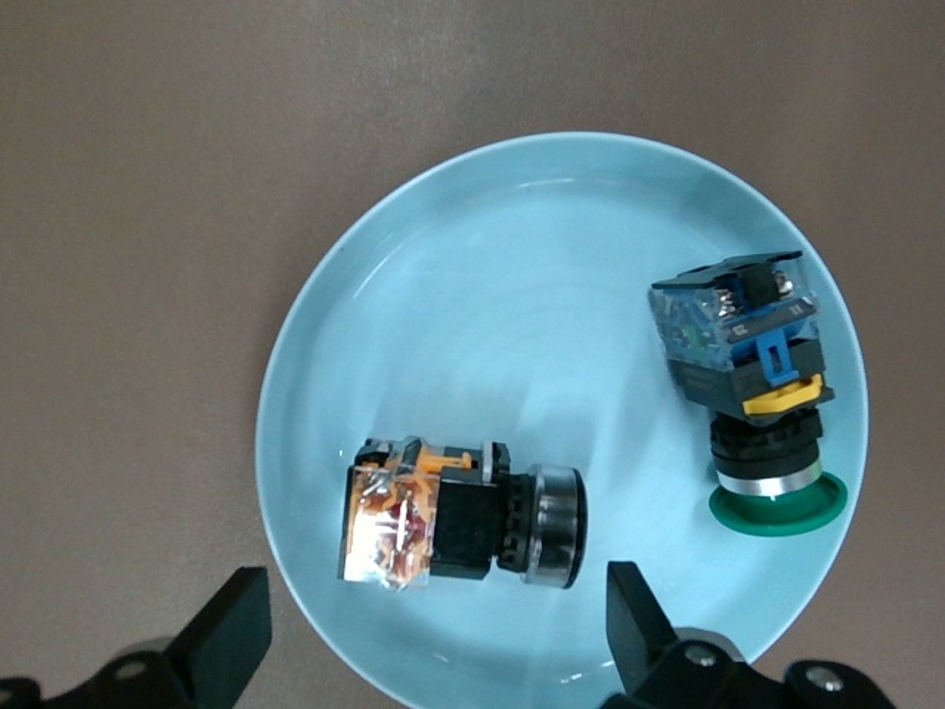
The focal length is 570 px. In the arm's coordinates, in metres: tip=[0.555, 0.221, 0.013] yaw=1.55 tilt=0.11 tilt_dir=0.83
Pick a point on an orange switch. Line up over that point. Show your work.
Orange switch: at (442, 517)
Where the gripper would land: (441, 577)
Gap right in the image: about 0.001 m
Gap up in the image: about 0.021 m
Image right, in the arm's axes = (cos(yaw), sin(yaw)) = (cos(1.55), sin(1.55)) = (0.021, 1.000)
Image up, in the arm's axes = (-sin(yaw), cos(yaw)) = (-1.000, 0.021)
Move = gap right * image right + gap up * image up = 0.001 * (0.021, 1.000) + 0.021 * (-1.000, 0.021) = (-0.021, 0.001) m
Target = tip + move = (0.555, 0.221) + (-0.021, 0.001) = (0.534, 0.222) m
Length of the move = sqrt((-0.021)^2 + 0.001^2) = 0.021 m
Lined up to begin with (within 0.02 m)? 0.021 >= 0.02, so no
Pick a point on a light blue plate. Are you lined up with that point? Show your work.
Light blue plate: at (486, 250)
Where the gripper would land: (441, 577)
Gap right in the image: about 0.017 m
Gap up in the image: about 0.092 m
Image right, in the arm's axes = (cos(yaw), sin(yaw)) = (cos(1.55), sin(1.55)) = (0.021, 1.000)
Image up, in the arm's axes = (-sin(yaw), cos(yaw)) = (-1.000, 0.021)
Move = gap right * image right + gap up * image up = 0.017 * (0.021, 1.000) + 0.092 * (-1.000, 0.021) = (-0.092, 0.019) m
Target = tip + move = (0.555, 0.221) + (-0.092, 0.019) = (0.463, 0.240) m
Length of the move = sqrt((-0.092)^2 + 0.019^2) = 0.094 m
Lined up (within 0.02 m)? 0.094 >= 0.02, so no
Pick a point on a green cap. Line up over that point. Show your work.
Green cap: at (783, 511)
Where the gripper would land: (441, 577)
Gap right in the image: about 0.100 m
Gap up in the image: about 0.015 m
Image right, in the arm's axes = (cos(yaw), sin(yaw)) = (cos(1.55), sin(1.55)) = (0.021, 1.000)
Image up, in the arm's axes = (-sin(yaw), cos(yaw)) = (-1.000, 0.021)
Move = gap right * image right + gap up * image up = 0.100 * (0.021, 1.000) + 0.015 * (-1.000, 0.021) = (-0.013, 0.100) m
Target = tip + move = (0.555, 0.221) + (-0.013, 0.100) = (0.542, 0.321) m
Length of the move = sqrt((-0.013)^2 + 0.100^2) = 0.101 m
Lined up to begin with (within 0.02 m)? 0.101 >= 0.02, so no
